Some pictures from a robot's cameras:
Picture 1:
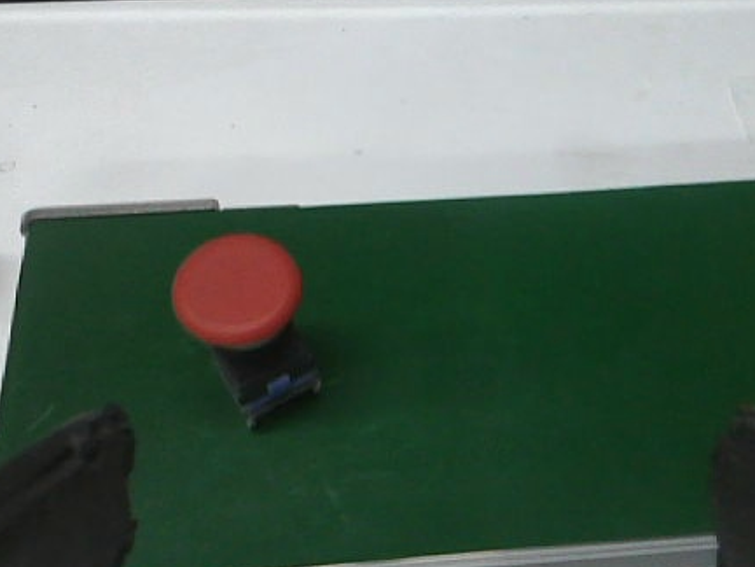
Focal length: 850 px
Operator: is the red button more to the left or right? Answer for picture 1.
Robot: left
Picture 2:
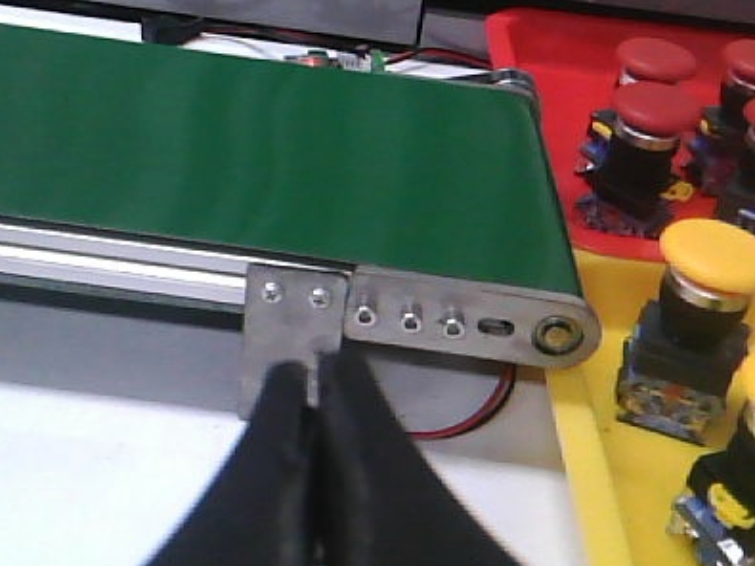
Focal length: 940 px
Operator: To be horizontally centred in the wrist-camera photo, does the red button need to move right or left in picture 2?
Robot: left
